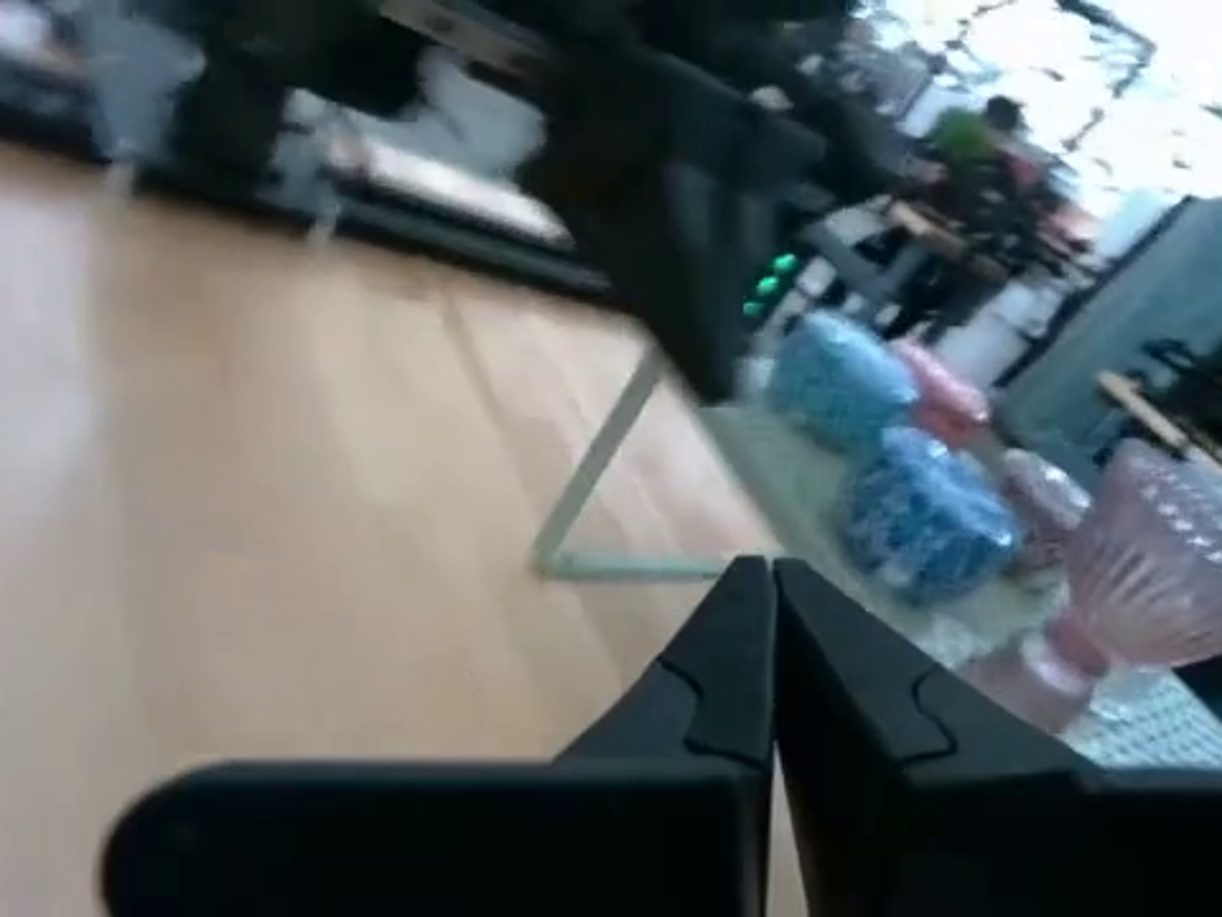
<question>Does the blue patterned holder at (933, 531) have a width larger than 14 cm?
(A) No
(B) Yes</question>
<answer>A</answer>
<question>What's the depth of the blue patterned holder at (933, 531) in this frame?
(A) 29.3 cm
(B) 15.3 cm
(C) 8.0 cm
(D) 56.1 cm</question>
<answer>A</answer>
